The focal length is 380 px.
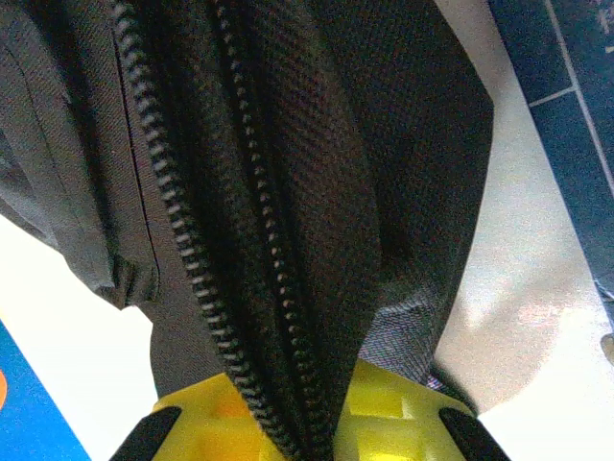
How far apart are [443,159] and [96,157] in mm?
153

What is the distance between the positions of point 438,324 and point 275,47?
3.71 inches

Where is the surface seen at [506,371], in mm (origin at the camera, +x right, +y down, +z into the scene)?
(68, 48, 125)

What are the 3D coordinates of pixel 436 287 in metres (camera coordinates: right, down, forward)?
(0.038, 0.017, 0.108)

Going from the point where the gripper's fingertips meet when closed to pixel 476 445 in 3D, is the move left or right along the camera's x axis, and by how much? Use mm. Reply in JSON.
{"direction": "right", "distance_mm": 23}

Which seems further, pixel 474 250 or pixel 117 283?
pixel 117 283

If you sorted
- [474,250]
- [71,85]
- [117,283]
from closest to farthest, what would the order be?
[474,250], [71,85], [117,283]

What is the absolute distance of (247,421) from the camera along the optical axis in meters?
0.061

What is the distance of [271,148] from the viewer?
0.217 ft

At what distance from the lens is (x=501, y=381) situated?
0.129m

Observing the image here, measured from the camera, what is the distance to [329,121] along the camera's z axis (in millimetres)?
68

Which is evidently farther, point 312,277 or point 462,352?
point 462,352

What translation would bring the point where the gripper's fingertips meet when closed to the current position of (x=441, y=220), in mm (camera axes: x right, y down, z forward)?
(35, -36, 7)

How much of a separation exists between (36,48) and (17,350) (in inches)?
22.75

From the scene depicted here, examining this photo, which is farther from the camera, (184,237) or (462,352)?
(462,352)

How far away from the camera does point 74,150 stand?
0.172 meters

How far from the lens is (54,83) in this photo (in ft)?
0.505

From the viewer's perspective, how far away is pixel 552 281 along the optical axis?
0.102m

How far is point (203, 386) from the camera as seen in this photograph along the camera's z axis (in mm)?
71

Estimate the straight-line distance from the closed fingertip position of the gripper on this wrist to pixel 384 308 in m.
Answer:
0.031

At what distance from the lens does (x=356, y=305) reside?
0.073 m

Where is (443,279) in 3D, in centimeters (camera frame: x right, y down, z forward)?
(4.0, 1.5, 10.8)

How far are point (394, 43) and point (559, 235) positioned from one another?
0.064m

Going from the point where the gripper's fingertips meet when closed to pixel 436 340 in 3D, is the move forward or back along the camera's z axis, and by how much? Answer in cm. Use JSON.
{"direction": "forward", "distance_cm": 2.8}

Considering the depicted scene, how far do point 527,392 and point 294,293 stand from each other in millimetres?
104

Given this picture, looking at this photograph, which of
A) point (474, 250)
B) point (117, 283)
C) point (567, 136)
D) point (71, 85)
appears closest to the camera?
point (567, 136)

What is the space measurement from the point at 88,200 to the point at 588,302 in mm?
209
